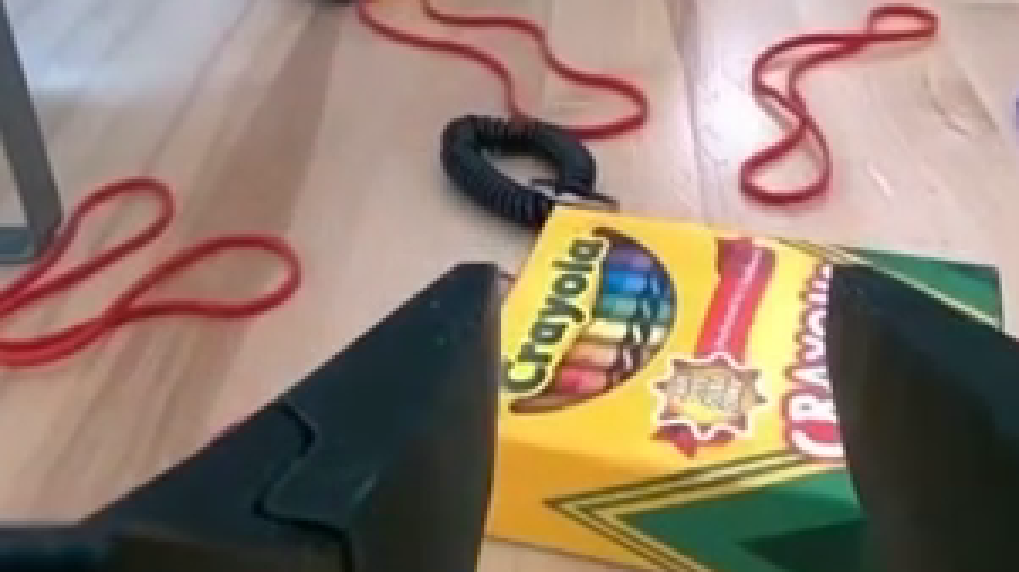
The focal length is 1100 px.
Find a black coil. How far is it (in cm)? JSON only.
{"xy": [516, 157], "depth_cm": 32.2}
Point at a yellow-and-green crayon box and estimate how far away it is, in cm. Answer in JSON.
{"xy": [716, 397], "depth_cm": 19.6}
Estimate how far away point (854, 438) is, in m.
0.098
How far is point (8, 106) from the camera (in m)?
0.267
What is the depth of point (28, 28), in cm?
41.7
